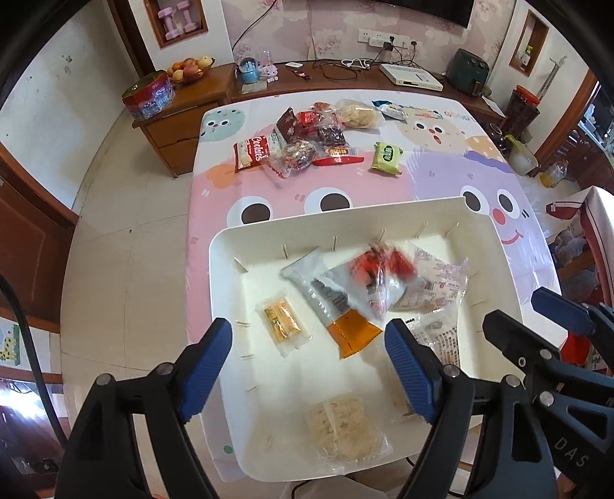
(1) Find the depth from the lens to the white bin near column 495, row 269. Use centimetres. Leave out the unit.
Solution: 21
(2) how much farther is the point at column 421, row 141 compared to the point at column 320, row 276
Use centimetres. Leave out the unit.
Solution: 10
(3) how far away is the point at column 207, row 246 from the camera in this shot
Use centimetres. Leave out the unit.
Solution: 31
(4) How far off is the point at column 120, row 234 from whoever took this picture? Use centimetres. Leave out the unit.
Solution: 109
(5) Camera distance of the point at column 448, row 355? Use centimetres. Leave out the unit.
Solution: 20
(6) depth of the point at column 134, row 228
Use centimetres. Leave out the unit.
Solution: 110
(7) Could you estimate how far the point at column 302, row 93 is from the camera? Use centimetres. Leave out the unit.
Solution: 43
